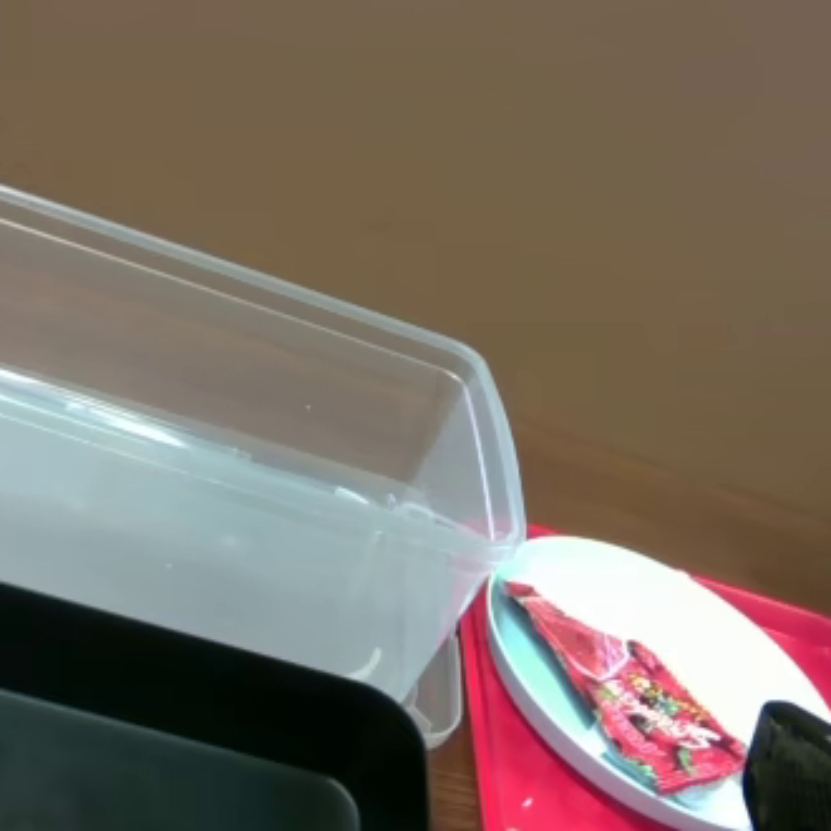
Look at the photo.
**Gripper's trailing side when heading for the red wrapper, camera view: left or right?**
left

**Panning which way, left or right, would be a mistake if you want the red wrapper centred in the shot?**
left

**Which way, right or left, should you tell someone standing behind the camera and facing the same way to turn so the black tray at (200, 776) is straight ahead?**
left

